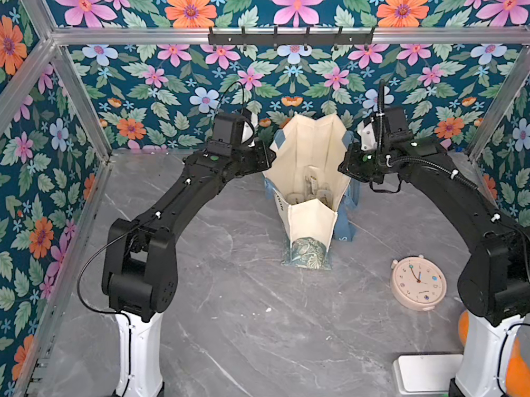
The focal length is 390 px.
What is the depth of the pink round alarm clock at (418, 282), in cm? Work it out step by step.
Physical size ≈ 13.3 cm
Opposite edges: (418, 256), (418, 309)
Size in pixels = 309 - 256 = 53 px
Depth = focal length · physical size / size in pixels = 390 · 13.3 / 53 = 97.9 cm
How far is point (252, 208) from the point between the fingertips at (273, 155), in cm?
21.2
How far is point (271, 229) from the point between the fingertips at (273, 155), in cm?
22.2
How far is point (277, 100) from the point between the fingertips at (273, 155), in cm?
24.8
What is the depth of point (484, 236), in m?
0.529
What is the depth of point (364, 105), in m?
1.139
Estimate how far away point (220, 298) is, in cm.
93.2
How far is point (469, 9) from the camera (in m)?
0.911
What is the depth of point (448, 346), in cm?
85.8
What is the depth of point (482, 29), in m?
0.948
